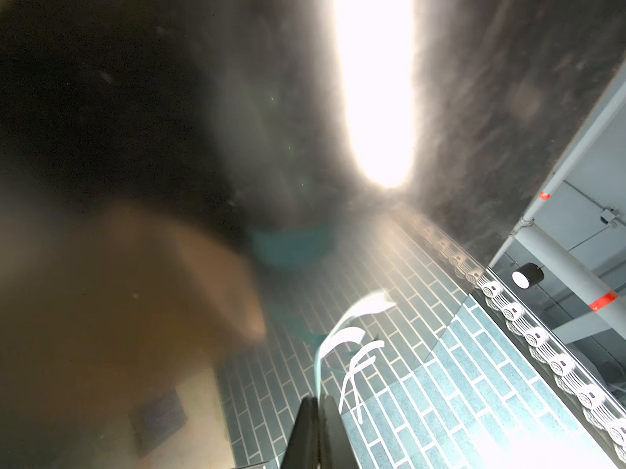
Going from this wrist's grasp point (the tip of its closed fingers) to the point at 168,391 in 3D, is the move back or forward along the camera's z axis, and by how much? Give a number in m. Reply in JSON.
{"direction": "forward", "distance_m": 0.021}

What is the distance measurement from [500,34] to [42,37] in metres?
0.091

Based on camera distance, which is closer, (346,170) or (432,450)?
(346,170)

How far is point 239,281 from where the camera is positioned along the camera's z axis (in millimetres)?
86

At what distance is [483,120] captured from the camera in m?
0.088

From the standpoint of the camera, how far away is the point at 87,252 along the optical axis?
2.25 inches

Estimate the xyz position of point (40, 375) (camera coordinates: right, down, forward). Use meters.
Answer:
(-0.078, 0.038, 0.074)

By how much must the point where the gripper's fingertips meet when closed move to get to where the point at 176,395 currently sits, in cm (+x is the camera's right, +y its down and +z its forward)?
(-6.5, 1.4, 2.7)

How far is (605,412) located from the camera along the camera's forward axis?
57.4 centimetres

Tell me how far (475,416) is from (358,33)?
856 millimetres

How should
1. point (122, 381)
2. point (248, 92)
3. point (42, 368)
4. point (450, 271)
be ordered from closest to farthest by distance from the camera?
point (248, 92), point (42, 368), point (122, 381), point (450, 271)

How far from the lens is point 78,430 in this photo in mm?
102

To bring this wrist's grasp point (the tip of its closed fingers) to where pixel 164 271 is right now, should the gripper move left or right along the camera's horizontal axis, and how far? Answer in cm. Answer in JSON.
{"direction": "left", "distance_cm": 4.2}

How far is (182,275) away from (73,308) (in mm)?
25

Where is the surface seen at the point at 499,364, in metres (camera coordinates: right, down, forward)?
(0.505, 0.330, 0.680)

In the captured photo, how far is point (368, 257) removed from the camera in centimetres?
11.5

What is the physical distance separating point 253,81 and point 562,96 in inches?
4.59

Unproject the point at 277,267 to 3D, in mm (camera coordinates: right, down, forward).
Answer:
(-12, 11, 90)

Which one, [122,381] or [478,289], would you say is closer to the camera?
[122,381]

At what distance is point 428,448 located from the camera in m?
0.629

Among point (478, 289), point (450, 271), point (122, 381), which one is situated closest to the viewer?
point (122, 381)

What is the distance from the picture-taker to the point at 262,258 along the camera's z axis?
0.084m

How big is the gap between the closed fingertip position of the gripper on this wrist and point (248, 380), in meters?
0.069

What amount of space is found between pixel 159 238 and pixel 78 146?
23 millimetres

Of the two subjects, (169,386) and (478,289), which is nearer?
(169,386)

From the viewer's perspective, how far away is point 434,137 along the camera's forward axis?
83 millimetres
